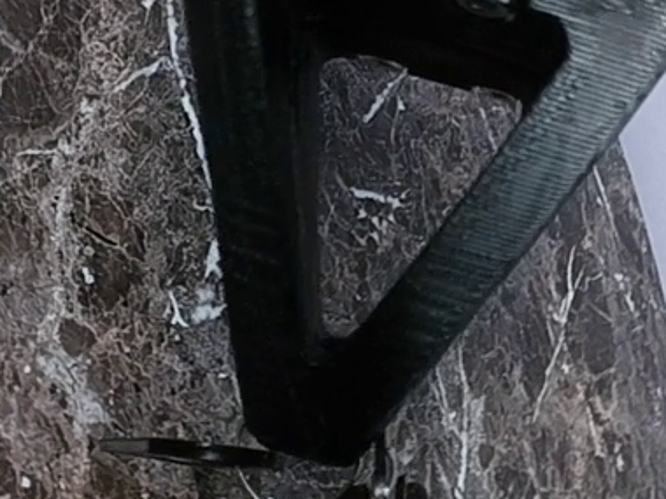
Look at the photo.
Operator: How much distance separates the camera from the spot at (207, 112)?
1: 0.100 m
2: 0.035 m
3: 0.050 m
4: 0.071 m
Robot: 4
Operator: I'd like the distance from the camera to the spot at (607, 407).
1: 0.456 m
2: 1.381 m
3: 0.793 m
Robot: 1
Operator: In terms of distance to the camera, which is greater: the spot at (339, 428) or the spot at (421, 443)?
1: the spot at (339, 428)
2: the spot at (421, 443)
Robot: 2
Operator: Depth of the spot at (644, 175) from the viewer?
1: 1.345 m
2: 0.627 m
Robot: 2
Operator: How far is it from the spot at (34, 377) over to the spot at (139, 267)?
1: 0.165 m
2: 0.109 m
3: 0.073 m
4: 0.248 m
Robot: 3
Operator: Distance of the spot at (139, 267) from the lens?
1: 0.134 m
2: 0.274 m
Robot: 2
Operator: Can you tell how far the spot at (34, 377) is from the camera?
1: 0.496 m
2: 0.232 m
3: 0.108 m
4: 0.050 m
Robot: 2
